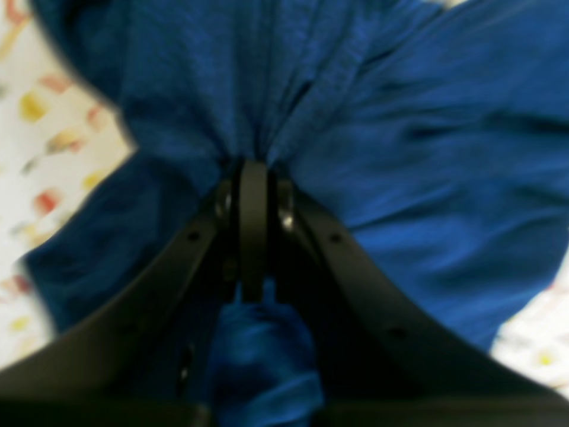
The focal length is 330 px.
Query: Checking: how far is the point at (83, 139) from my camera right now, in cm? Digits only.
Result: 16.0
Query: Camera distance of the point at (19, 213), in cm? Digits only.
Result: 16.7
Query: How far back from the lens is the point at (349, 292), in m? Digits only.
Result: 0.066
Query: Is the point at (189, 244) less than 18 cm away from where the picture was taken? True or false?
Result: True
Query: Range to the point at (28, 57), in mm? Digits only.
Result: 150
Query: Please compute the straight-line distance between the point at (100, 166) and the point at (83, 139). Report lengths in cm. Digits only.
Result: 1.6
